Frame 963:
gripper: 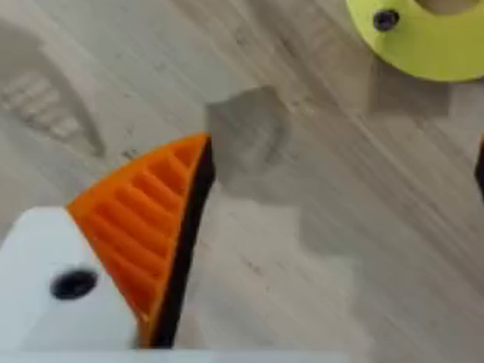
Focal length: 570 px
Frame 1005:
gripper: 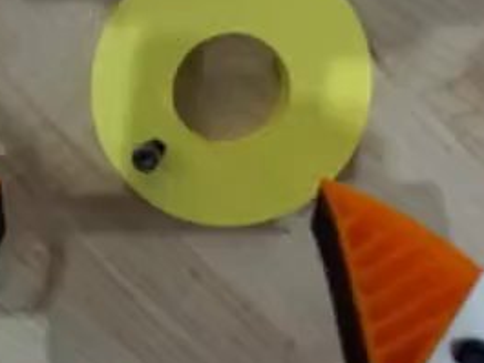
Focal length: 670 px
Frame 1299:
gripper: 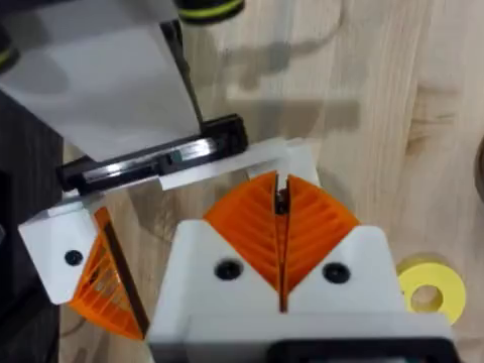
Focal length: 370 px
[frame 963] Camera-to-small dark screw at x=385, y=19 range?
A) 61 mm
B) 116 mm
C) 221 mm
C
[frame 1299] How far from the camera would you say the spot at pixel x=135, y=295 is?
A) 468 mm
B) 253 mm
B
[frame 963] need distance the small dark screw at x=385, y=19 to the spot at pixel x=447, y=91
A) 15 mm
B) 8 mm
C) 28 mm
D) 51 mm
D
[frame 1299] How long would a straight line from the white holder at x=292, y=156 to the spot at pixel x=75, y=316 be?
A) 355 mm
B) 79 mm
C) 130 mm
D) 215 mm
A
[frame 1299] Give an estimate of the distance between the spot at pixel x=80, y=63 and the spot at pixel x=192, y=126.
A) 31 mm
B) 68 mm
B
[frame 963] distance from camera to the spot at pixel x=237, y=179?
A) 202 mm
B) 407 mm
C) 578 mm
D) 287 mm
D
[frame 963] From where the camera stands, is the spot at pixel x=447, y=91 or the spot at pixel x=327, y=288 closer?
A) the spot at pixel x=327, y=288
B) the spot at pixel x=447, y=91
B
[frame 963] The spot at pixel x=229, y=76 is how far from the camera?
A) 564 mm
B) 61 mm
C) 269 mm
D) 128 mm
C
